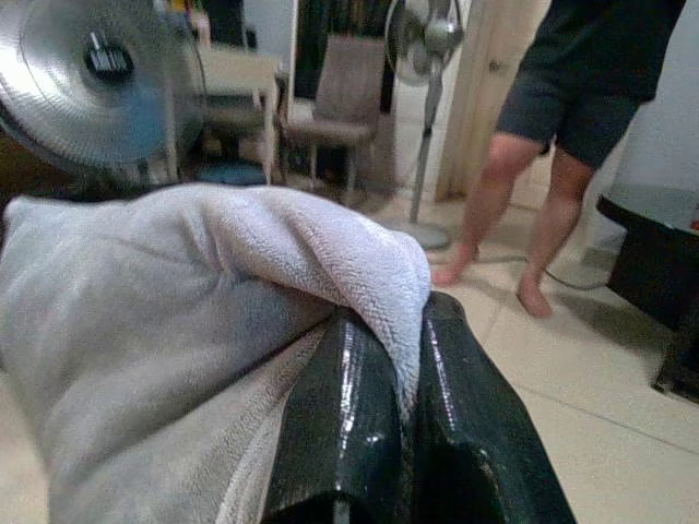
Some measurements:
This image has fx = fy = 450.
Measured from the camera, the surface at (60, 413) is 133 millimetres away.
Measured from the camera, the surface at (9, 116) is 800 millimetres away.
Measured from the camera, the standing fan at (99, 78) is 866 millimetres away.
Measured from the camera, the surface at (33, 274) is 174 millimetres away.
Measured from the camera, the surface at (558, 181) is 1347 millimetres away.
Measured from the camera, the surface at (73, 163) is 874 millimetres away.
